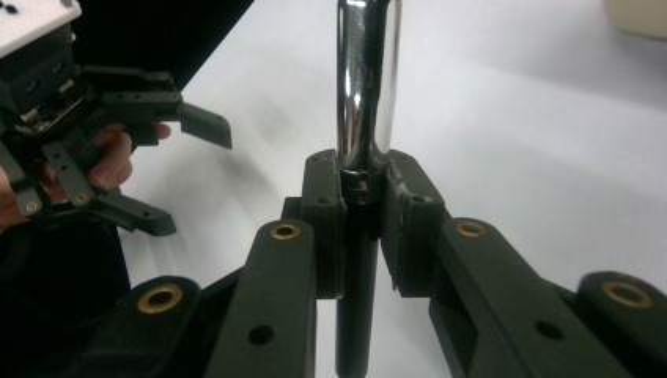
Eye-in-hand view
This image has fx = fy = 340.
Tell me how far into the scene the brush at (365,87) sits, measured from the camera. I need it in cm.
7.5 centimetres

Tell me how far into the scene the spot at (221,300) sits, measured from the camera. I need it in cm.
6.7 centimetres

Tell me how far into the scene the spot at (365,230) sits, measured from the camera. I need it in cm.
9.6 centimetres

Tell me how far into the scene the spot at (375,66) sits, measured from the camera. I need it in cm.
7.3 centimetres

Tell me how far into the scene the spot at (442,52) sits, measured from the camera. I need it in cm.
21.3 centimetres

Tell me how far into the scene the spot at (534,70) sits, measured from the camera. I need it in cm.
17.1 centimetres

